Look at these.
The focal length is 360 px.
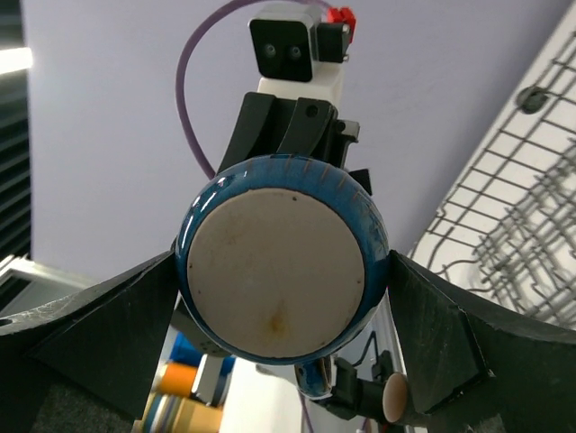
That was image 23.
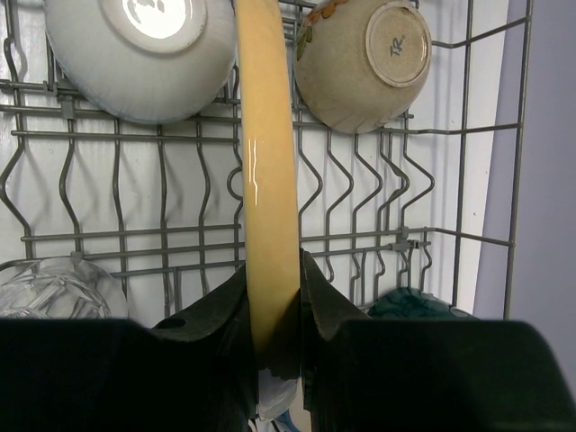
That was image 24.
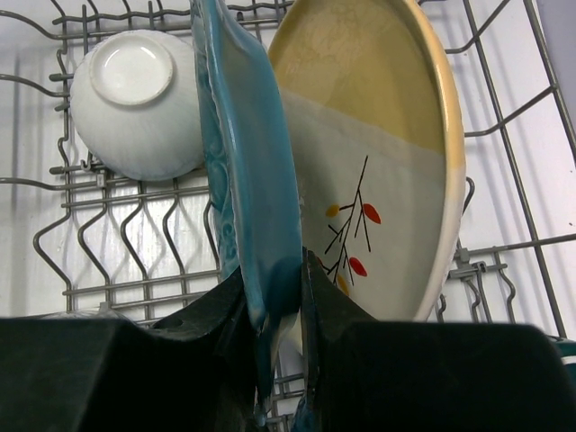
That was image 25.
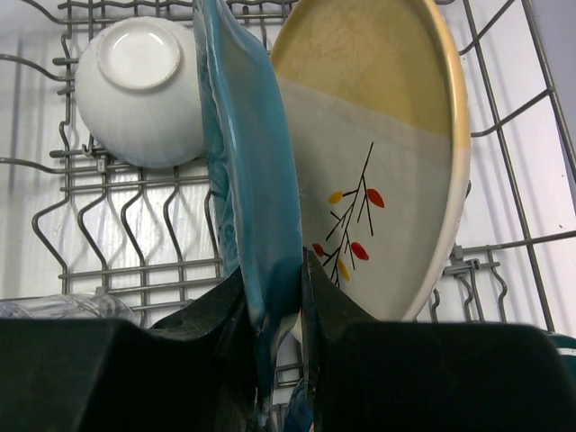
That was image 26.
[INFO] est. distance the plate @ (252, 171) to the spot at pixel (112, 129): 19.9 cm
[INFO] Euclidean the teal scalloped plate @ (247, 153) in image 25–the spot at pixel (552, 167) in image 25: 34.5 cm
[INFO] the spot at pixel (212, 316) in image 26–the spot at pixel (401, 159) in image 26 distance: 10.0 cm
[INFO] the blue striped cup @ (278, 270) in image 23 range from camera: 12.4 cm
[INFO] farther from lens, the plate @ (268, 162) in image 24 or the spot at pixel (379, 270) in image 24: The spot at pixel (379, 270) in image 24
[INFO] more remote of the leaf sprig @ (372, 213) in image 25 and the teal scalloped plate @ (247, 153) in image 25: The leaf sprig
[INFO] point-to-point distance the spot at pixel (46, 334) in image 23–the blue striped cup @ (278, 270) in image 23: 7.0 cm
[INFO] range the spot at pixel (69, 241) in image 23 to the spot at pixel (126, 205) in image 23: 22.0 cm
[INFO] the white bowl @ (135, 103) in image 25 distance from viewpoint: 23.1 cm
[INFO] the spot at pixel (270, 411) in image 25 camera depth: 26.0 cm
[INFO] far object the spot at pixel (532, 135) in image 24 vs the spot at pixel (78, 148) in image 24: The spot at pixel (532, 135) in image 24
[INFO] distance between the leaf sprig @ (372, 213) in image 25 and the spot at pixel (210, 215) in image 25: 17.5 cm
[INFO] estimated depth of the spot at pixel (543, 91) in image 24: 36.5 cm
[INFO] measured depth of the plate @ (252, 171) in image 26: 9.7 cm
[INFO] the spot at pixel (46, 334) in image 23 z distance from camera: 7.0 cm
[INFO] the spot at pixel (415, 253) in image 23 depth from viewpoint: 75.9 cm
